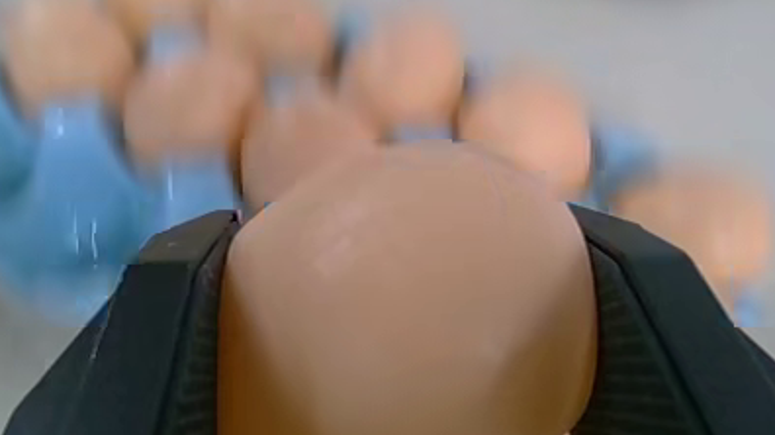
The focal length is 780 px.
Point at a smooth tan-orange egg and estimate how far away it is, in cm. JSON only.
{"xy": [65, 48], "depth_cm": 24.1}
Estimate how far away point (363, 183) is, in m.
0.084
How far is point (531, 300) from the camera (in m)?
0.079
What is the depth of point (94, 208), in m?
0.221
